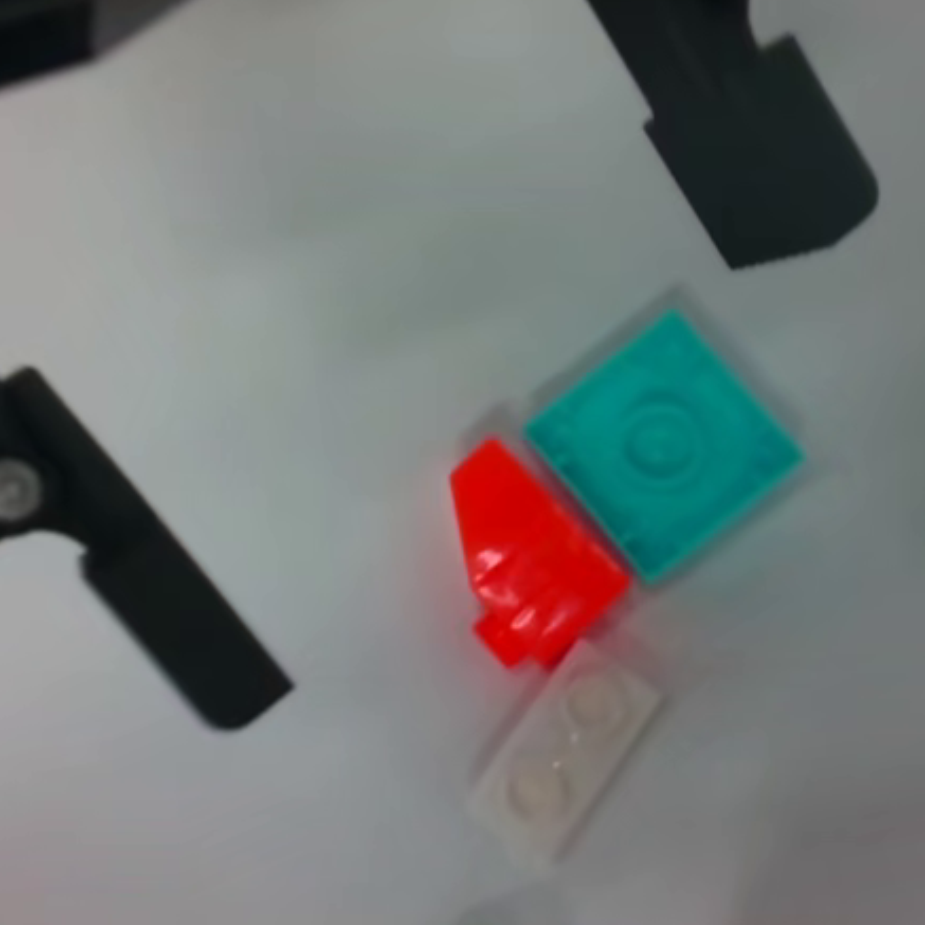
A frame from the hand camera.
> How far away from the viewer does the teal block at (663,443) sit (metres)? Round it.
0.20 m, roughly.
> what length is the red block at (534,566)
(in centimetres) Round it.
Looks like 3 cm.
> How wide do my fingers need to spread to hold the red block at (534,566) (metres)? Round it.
That'd be about 0.02 m.
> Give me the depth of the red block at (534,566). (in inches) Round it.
Looks like 8 in.
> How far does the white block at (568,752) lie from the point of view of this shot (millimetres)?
Looks like 196 mm.
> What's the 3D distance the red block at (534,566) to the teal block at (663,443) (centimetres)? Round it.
Best guess: 3 cm.
